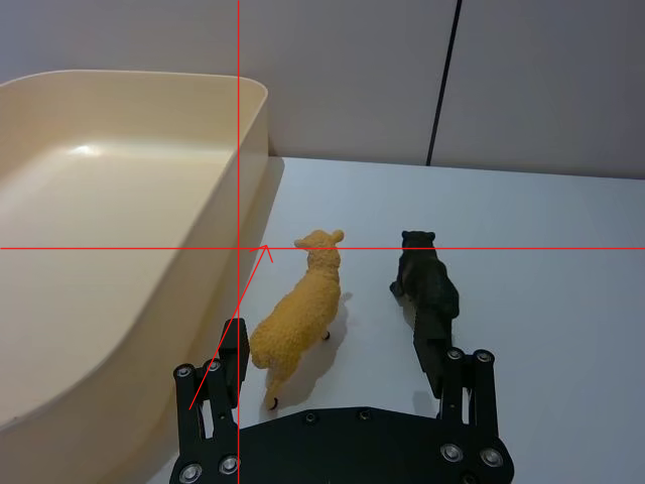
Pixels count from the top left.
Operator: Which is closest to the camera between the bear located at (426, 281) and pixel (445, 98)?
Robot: the bear located at (426, 281)
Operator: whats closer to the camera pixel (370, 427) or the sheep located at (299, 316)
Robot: pixel (370, 427)
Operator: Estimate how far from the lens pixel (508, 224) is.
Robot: around 35 cm
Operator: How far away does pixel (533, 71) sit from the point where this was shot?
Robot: around 34 cm
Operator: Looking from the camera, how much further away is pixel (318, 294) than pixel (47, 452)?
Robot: around 7 cm
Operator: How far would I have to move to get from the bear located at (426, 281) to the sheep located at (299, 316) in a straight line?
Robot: around 7 cm
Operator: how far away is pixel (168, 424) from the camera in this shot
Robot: around 21 cm
